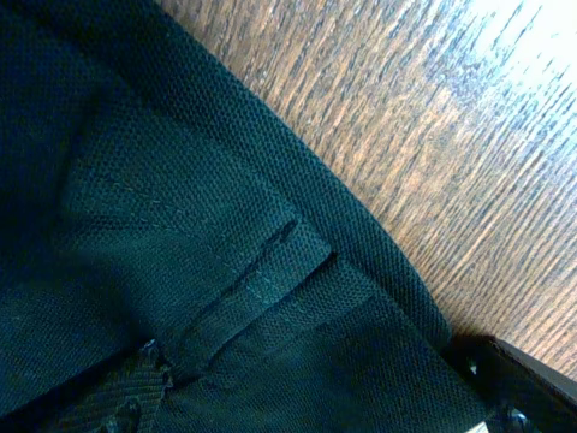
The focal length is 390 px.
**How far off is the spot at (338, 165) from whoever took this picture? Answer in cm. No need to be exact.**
7cm

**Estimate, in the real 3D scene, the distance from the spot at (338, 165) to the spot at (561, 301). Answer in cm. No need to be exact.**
6cm

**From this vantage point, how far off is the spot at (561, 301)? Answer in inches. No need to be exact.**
3in

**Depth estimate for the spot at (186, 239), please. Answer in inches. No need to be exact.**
3in

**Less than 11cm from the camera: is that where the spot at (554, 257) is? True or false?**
true

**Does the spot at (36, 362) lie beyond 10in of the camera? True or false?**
false

